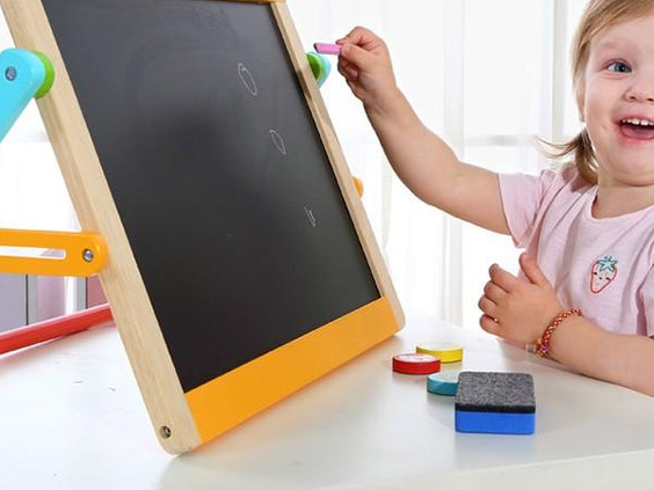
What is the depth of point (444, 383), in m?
0.811
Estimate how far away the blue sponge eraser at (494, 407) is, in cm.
72.1
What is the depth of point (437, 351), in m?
0.924
